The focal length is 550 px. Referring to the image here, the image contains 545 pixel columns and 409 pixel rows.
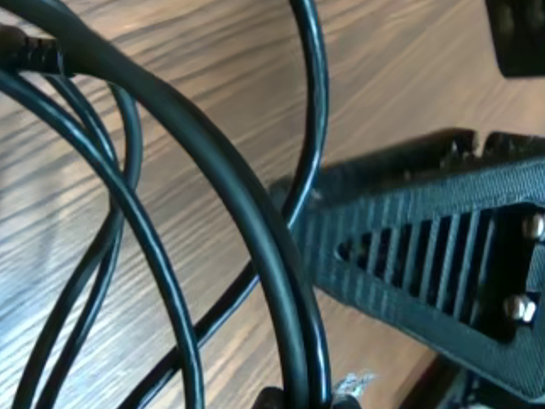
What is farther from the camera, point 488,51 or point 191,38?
point 488,51

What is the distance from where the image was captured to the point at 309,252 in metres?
0.137

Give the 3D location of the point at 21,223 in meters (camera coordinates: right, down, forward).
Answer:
(-0.085, 0.007, 0.194)

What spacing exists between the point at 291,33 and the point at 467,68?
19.6 cm

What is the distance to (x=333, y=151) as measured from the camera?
1.018 ft

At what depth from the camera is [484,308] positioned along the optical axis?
13.5 centimetres

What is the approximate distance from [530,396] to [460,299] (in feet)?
0.098

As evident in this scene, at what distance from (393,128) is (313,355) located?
0.283 m

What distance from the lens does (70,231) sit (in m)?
0.208

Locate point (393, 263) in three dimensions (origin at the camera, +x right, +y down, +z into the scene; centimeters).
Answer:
(3.0, 1.5, 13.6)

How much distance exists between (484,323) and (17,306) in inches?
6.17

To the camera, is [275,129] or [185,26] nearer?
[185,26]

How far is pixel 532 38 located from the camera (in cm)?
16.4

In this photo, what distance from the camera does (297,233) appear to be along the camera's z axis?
137 mm

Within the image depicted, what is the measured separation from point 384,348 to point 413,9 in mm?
240

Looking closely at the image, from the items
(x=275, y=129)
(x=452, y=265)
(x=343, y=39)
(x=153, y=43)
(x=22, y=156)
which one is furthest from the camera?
(x=343, y=39)

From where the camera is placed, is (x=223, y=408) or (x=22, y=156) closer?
(x=22, y=156)

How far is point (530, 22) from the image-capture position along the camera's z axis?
0.163 m

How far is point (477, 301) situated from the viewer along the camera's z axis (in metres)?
0.135

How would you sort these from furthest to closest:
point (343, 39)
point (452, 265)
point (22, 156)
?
1. point (343, 39)
2. point (22, 156)
3. point (452, 265)

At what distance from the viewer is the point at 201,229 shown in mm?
253

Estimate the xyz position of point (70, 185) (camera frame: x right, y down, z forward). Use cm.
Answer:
(-7.2, -0.6, 20.4)
